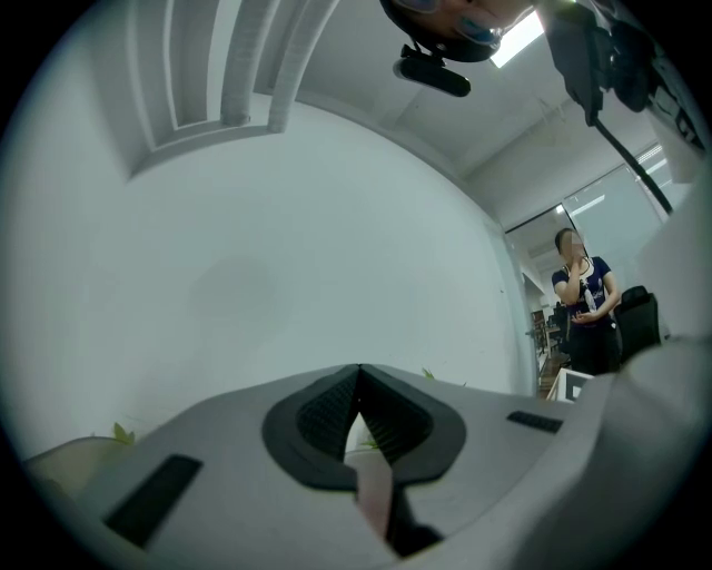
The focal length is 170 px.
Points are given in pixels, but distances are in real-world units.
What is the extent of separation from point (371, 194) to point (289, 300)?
0.571 m

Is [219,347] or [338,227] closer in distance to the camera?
[219,347]

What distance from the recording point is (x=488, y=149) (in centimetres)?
115.9

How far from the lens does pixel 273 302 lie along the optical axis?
0.402 m

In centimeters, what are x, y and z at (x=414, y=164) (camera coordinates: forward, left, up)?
(103.1, -42.5, 86.0)

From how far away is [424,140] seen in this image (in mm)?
1234

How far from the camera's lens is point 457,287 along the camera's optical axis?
763 millimetres

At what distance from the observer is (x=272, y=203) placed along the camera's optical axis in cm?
47.9

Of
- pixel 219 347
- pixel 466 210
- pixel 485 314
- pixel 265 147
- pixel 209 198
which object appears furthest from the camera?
pixel 466 210

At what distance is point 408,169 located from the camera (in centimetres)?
95.1

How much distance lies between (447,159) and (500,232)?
0.976 metres

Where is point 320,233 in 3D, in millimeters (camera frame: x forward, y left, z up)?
(524, 112, 161)

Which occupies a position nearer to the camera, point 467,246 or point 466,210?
point 467,246

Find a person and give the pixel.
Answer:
(584, 300)

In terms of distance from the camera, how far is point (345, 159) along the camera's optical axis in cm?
70.7

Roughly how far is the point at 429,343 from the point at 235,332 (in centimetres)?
62.6

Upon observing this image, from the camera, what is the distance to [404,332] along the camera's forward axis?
549mm

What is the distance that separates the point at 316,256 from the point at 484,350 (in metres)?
0.959
